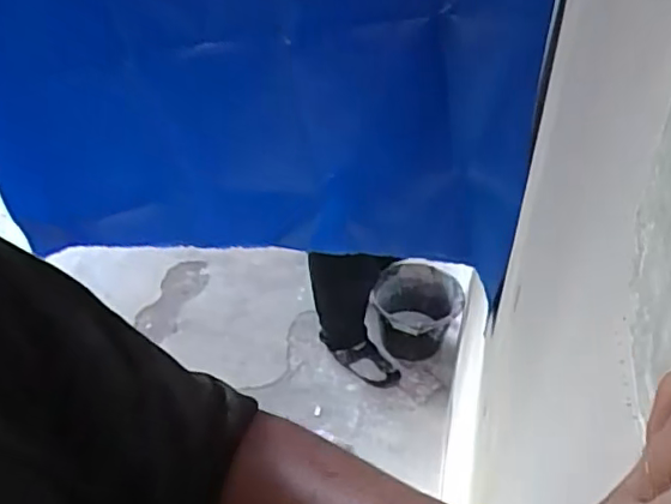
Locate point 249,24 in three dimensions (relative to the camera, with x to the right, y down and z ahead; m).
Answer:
(-0.125, -0.333, 0.995)

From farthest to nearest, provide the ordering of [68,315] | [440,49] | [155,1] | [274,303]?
[274,303] → [155,1] → [440,49] → [68,315]

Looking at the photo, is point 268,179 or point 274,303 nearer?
point 268,179

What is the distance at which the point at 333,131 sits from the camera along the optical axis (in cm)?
103.1

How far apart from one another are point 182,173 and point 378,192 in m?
0.335

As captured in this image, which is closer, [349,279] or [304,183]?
[304,183]

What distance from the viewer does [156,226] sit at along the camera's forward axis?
1.182 meters

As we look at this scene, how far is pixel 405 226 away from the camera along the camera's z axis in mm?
1073

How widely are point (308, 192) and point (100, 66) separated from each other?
377mm

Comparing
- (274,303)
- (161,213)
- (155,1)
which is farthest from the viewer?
(274,303)

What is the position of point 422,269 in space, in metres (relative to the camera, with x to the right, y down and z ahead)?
(0.253, 0.051, 1.944)

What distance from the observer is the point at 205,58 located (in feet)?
3.425

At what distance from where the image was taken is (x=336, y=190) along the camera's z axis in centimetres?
107.8

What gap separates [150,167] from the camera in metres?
1.148

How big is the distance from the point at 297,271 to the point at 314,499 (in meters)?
1.778

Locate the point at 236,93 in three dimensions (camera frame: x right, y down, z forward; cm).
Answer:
(-15.2, -24.6, 105.1)

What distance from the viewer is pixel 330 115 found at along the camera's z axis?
102.0 cm

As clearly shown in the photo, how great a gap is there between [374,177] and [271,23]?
0.274 metres

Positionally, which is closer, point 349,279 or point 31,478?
point 31,478

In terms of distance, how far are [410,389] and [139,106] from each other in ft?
3.662

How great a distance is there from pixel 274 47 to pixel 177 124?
0.224 metres

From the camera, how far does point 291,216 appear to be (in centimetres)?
111.3

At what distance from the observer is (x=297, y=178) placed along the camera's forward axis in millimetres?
1088
